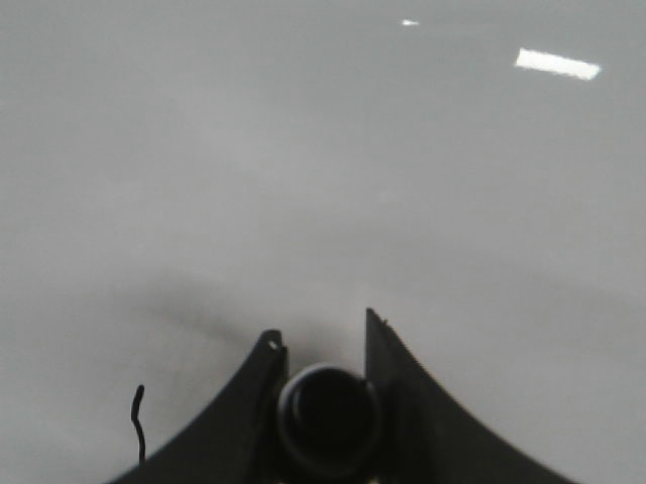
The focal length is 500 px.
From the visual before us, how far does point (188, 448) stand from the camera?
69mm

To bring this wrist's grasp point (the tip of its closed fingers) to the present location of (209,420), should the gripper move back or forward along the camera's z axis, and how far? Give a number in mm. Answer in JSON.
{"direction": "back", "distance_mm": 40}

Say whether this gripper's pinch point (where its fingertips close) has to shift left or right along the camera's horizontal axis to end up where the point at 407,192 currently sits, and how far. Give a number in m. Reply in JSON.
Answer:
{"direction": "right", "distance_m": 0.027}

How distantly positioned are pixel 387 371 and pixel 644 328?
111mm

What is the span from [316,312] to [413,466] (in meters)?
0.12

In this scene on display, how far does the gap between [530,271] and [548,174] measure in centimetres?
3.3

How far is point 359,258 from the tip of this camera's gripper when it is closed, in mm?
62

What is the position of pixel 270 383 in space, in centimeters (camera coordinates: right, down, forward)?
(-0.9, 2.7, 8.8)

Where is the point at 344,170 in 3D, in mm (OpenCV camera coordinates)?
(9, -21, 174)

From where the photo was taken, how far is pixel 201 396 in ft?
0.66

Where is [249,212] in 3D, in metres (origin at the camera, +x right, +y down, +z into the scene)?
(-0.025, -0.007, 0.179)

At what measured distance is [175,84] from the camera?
184 mm

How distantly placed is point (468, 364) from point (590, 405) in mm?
41

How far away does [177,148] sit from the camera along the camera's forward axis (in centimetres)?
18.5

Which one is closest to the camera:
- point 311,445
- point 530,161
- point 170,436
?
point 311,445

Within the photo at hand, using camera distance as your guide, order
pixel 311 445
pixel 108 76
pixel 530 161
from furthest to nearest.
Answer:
pixel 108 76 > pixel 530 161 > pixel 311 445

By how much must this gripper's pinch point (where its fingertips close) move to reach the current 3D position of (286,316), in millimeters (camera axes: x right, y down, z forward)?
(-15, 0, 66)

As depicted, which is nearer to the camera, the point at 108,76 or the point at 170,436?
the point at 108,76

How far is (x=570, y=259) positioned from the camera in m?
0.17

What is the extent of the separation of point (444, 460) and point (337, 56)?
0.14m

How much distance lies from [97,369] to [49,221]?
0.06m

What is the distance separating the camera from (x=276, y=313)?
0.601 ft

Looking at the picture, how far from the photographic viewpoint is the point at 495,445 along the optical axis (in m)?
0.07

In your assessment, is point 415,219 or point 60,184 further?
point 60,184

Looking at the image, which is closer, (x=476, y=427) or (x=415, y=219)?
(x=476, y=427)

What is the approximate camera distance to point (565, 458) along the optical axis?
175mm

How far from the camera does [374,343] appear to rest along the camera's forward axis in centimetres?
11.5
